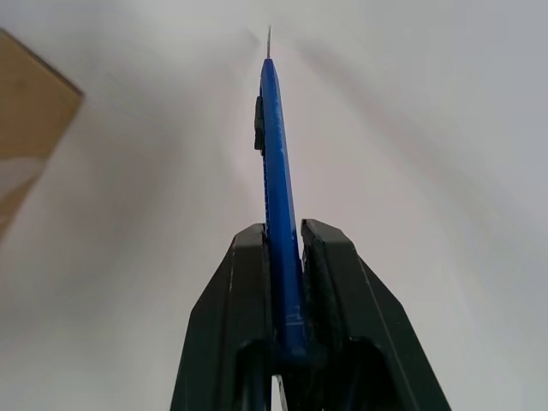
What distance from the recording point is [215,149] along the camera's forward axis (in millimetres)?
185

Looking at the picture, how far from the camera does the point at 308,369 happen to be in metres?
0.062

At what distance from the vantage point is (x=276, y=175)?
8.8 cm

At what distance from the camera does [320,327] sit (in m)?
0.066

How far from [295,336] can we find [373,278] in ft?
0.062

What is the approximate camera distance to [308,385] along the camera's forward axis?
0.204 feet

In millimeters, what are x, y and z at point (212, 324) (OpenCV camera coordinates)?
(-9, 22, 60)

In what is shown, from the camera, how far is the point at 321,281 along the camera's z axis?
0.068 meters

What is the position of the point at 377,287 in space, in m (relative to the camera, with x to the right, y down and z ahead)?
(0.022, 0.017, 0.065)

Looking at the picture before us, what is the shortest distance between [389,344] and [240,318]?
26 millimetres

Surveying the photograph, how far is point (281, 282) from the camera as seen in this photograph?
70 mm

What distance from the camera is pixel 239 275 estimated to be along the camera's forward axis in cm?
6.7

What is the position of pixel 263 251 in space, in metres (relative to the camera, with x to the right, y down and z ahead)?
(0.000, 0.011, 0.074)

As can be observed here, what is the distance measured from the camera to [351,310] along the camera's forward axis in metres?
0.060
